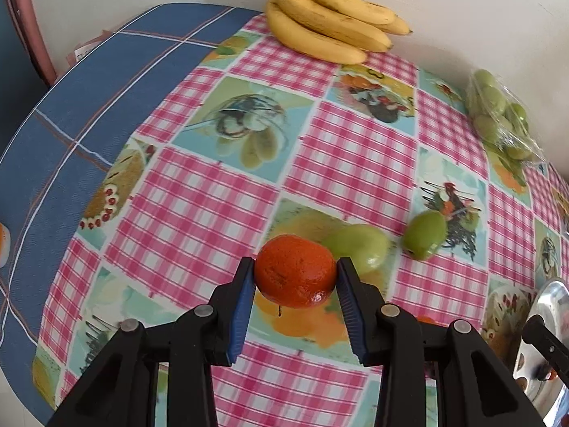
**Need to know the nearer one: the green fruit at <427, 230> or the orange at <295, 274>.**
The orange.

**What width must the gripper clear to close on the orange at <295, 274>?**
3.8 cm.

